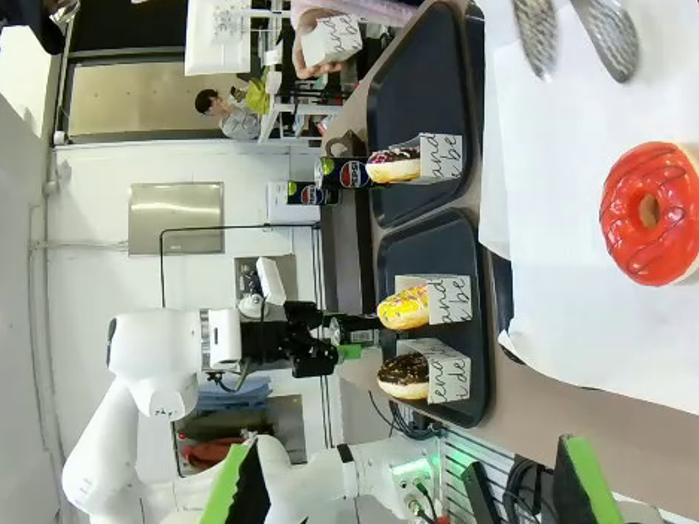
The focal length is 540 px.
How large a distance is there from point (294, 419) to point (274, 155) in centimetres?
175.0

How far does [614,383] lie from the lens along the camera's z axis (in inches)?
14.61

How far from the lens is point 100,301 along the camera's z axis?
3351mm

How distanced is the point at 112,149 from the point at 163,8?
1136 mm

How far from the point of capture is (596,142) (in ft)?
1.231

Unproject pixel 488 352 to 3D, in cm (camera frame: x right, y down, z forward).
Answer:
(15.0, 9.7, 56.8)

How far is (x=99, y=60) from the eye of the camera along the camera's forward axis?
11.387 feet

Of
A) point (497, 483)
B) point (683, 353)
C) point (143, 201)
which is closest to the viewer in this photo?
point (683, 353)

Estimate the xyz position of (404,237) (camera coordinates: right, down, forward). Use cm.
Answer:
(7.5, -3.4, 73.6)

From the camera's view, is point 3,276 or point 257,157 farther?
point 257,157

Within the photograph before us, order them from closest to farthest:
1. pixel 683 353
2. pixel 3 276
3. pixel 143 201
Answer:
pixel 683 353 < pixel 3 276 < pixel 143 201

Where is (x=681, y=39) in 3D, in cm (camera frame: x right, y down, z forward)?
(20.9, -14.8, 28.3)

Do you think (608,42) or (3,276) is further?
(3,276)

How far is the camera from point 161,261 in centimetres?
343.9

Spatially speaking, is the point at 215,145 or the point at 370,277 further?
the point at 215,145

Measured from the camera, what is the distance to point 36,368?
9.901ft

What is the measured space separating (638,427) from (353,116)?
0.710 meters

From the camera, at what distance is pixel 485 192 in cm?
51.0

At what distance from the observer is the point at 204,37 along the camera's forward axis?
244.6 centimetres

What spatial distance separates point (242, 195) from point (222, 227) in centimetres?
24.4

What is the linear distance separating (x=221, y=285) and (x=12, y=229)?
1.406 m

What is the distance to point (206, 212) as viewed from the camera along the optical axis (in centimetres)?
352.2

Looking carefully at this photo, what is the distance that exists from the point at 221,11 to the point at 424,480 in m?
2.349
